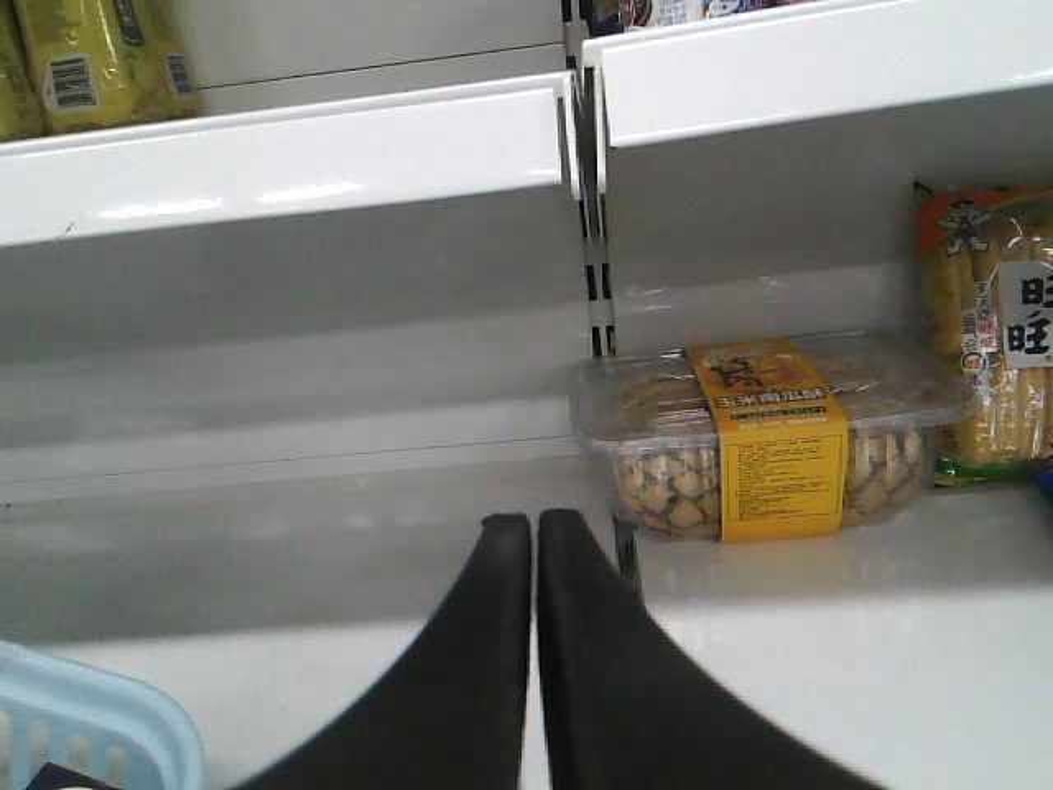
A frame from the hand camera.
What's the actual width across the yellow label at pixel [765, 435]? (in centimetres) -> Maybe 7.2 centimetres.
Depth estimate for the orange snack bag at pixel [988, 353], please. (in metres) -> 0.529 metres.
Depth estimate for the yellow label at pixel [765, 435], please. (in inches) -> 18.4 inches.
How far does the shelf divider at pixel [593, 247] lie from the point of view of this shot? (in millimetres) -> About 599 millimetres.
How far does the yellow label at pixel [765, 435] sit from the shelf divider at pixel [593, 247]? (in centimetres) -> Straight line: 20.4 centimetres.
